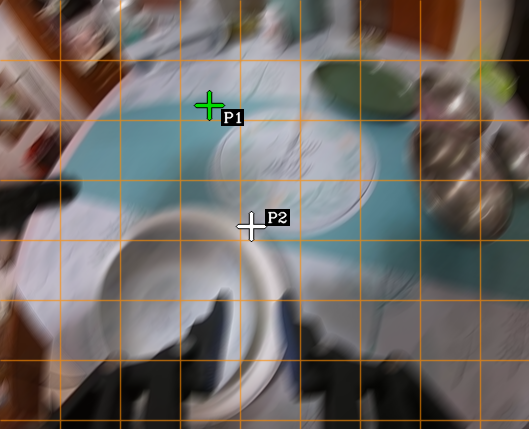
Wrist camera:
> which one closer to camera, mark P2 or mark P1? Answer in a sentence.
Mark P2 is closest.
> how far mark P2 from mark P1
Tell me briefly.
Straight line: 24.3 centimeters.
